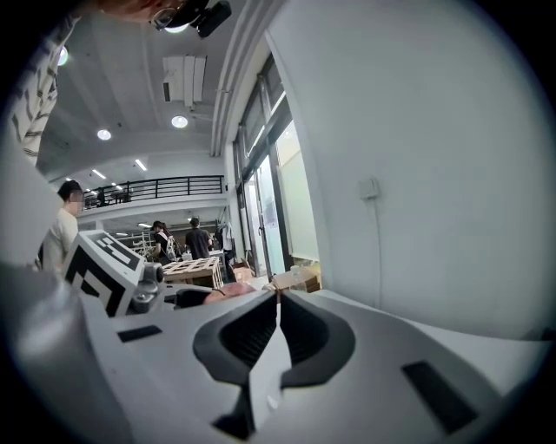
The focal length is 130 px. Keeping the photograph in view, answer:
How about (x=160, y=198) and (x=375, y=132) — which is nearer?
(x=375, y=132)

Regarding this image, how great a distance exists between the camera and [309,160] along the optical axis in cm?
77.1

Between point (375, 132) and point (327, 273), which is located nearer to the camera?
point (375, 132)

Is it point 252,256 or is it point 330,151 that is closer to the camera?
point 330,151

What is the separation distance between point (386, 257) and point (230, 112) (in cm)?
451.8

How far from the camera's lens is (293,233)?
168.9cm

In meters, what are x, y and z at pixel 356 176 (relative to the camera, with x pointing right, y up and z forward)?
(0.362, 0.221, 0.539)

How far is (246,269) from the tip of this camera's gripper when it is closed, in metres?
3.18

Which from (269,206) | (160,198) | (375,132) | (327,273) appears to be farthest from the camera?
(160,198)

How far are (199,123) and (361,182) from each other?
18.419 feet

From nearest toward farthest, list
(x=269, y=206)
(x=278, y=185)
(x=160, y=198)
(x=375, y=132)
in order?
(x=375, y=132) < (x=278, y=185) < (x=269, y=206) < (x=160, y=198)

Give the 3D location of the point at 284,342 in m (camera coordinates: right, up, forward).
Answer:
(0.019, -0.390, 0.341)

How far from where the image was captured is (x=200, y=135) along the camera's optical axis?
419.0 centimetres

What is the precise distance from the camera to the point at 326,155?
2.213 ft

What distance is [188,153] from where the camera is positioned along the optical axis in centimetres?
419.4

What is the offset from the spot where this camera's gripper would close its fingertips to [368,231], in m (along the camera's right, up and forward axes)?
(0.408, 0.020, 0.413)

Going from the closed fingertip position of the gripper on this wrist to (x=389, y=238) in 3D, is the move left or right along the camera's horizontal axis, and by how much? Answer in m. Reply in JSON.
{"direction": "right", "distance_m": 0.455}

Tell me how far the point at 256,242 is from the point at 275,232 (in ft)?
3.85

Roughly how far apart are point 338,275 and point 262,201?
193.8 centimetres

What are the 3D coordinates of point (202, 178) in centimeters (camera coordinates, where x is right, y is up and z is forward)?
(-286.6, 172.5, 440.4)

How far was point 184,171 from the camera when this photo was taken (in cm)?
410.3

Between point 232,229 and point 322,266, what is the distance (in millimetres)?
3468

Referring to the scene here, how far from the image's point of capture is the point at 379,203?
46.6 centimetres

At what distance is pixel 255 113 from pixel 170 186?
3.83 m

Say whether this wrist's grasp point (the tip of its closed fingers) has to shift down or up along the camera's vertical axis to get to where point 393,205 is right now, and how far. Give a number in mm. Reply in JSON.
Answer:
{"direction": "up", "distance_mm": 123}

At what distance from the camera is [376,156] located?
43.9 cm

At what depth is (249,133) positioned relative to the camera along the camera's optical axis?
9.662ft
